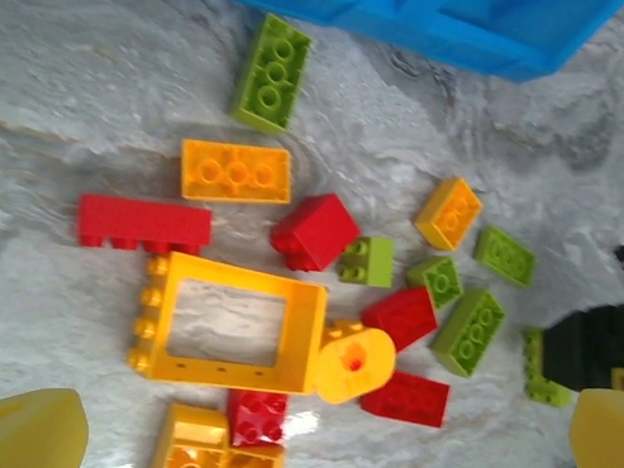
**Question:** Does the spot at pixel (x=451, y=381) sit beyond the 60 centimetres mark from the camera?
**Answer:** no

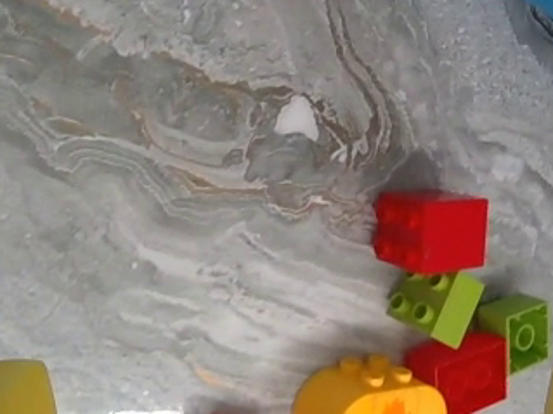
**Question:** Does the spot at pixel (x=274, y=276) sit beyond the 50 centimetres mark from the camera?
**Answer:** no

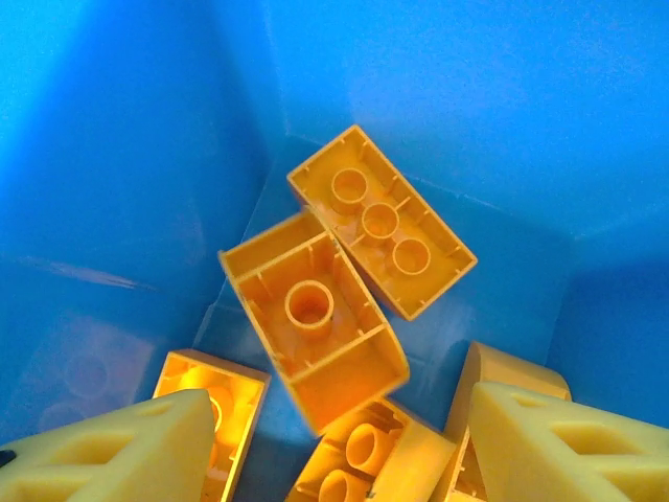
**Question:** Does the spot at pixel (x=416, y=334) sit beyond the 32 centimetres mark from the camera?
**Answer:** no

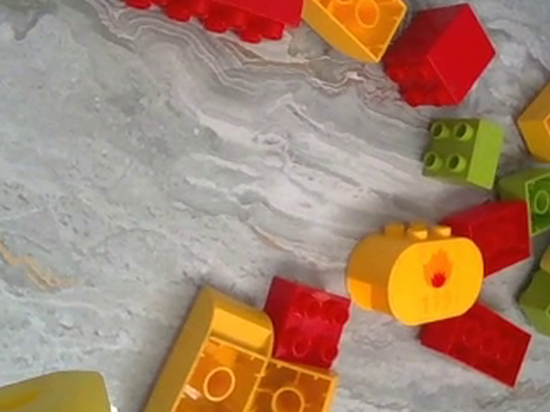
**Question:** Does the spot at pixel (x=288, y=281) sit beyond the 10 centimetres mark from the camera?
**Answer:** yes

